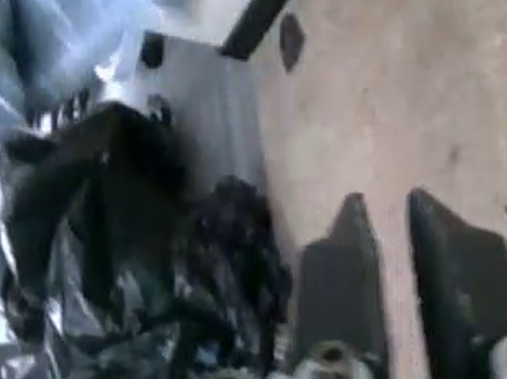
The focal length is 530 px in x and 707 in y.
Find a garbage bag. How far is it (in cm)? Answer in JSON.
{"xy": [141, 288], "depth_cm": 80.8}
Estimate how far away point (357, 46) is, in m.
0.72
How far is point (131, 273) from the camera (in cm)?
80.9
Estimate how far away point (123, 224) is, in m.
0.84
